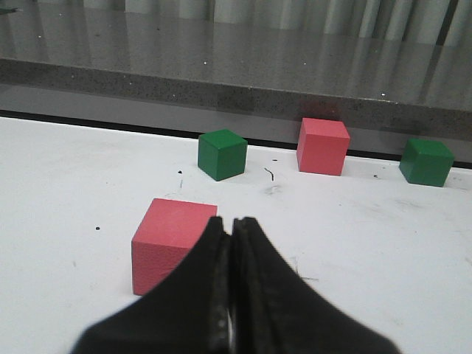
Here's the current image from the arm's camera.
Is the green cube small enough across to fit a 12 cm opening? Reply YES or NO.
YES

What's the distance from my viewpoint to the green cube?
46.4 cm

